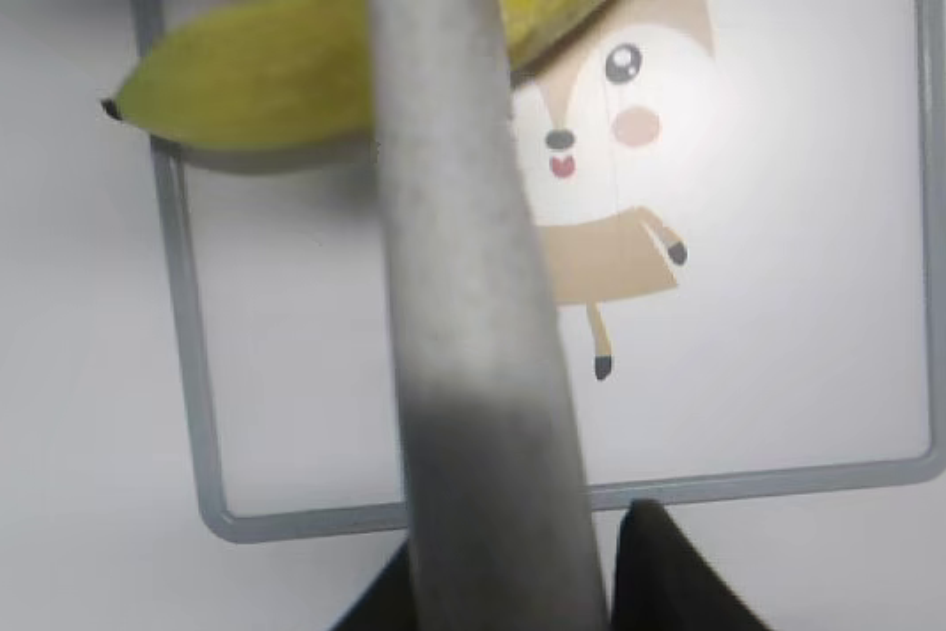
### Are my fingertips within 290 millimetres of the banana at column 263, row 75?
yes

